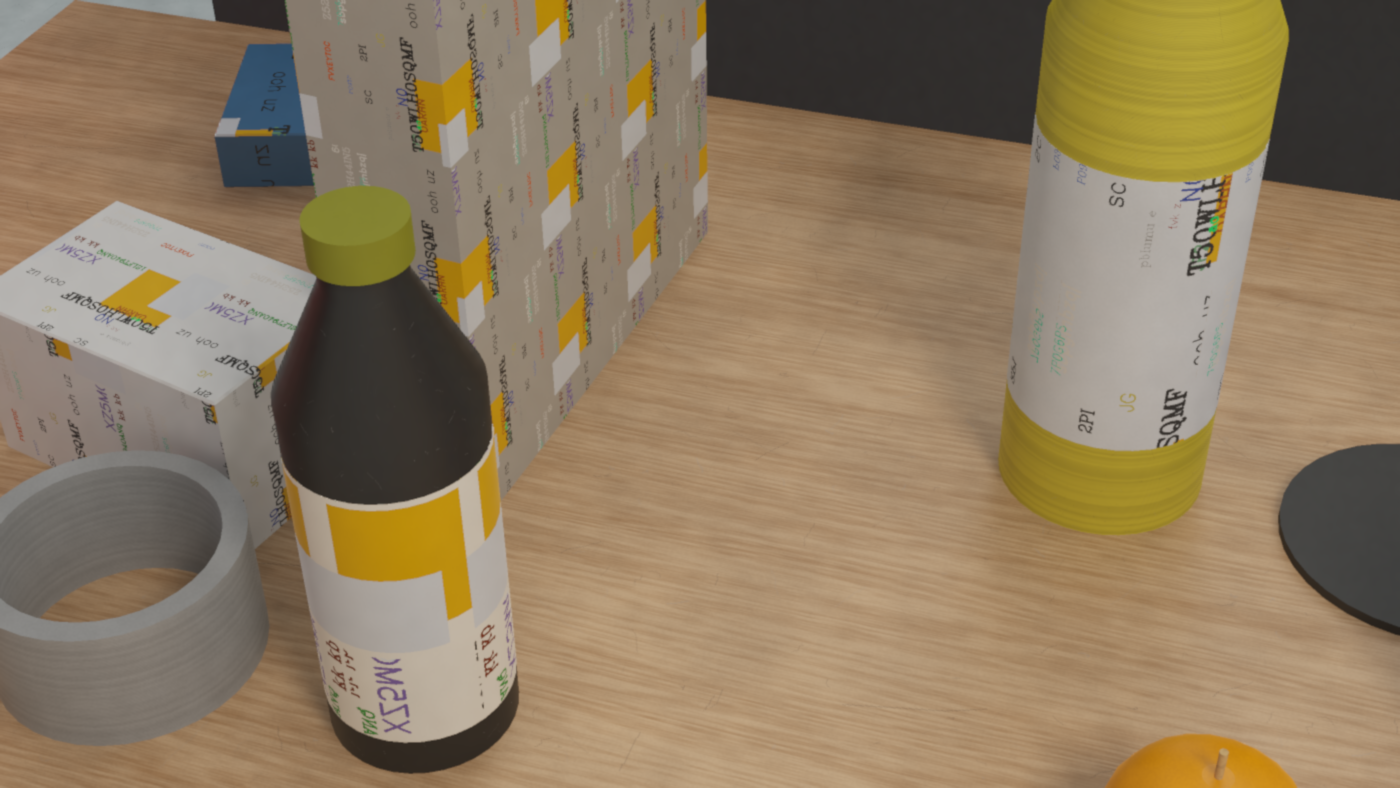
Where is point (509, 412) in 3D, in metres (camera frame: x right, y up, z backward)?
(-0.070, -0.007, -0.710)

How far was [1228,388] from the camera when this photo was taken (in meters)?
0.772

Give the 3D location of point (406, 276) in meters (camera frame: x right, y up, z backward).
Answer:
(-0.081, 0.032, -0.534)

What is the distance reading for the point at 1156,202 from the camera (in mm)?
617

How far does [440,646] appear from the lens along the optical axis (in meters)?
0.588

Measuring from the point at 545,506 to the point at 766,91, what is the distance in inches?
18.30

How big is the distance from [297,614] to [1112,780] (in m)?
0.287

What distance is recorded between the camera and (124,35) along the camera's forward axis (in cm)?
101.8

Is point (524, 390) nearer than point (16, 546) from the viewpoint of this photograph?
No

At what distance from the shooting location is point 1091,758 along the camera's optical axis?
0.622 m

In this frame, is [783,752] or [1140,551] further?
[1140,551]

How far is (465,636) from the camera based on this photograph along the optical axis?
0.592 m

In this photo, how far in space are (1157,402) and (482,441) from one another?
0.244 metres

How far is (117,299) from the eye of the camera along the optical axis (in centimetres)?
70.5

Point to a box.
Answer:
(151, 351)

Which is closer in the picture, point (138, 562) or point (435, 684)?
point (435, 684)

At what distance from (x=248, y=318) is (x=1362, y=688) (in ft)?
1.328

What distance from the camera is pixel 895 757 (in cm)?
62.3
